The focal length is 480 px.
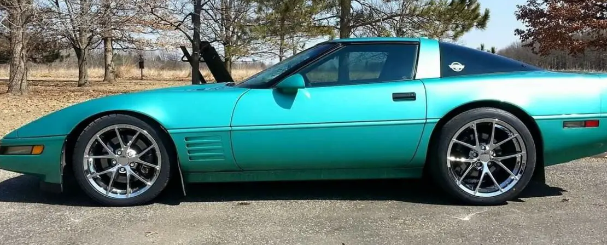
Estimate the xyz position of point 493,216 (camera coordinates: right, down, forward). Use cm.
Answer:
(125, 62, 317)

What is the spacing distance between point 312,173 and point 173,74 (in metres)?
37.6

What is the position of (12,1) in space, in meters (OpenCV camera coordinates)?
(-7.12, -2.95, 11.97)

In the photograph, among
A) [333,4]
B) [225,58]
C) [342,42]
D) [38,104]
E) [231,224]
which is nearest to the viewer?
[231,224]

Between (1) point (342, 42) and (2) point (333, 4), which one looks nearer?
(1) point (342, 42)

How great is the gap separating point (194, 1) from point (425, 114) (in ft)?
48.0

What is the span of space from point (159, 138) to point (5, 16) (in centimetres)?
1112

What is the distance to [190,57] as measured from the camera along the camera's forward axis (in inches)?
301

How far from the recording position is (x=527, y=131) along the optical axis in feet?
10.8

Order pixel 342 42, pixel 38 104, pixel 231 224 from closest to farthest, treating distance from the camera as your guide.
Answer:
pixel 231 224 < pixel 342 42 < pixel 38 104

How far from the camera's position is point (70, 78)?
108ft

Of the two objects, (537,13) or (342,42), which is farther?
(537,13)

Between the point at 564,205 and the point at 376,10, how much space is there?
1191 centimetres

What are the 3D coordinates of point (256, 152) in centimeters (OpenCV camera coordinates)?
(-32, 20, 328)

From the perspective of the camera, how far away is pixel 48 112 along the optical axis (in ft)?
30.3

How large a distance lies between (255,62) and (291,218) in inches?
618

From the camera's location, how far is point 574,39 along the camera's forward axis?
16.8 meters

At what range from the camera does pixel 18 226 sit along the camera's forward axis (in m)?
3.05

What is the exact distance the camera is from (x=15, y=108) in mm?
9862

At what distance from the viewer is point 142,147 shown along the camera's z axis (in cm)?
337

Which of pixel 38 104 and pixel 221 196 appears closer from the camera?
pixel 221 196

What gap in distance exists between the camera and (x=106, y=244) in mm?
2736

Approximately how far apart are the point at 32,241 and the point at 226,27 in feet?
46.1
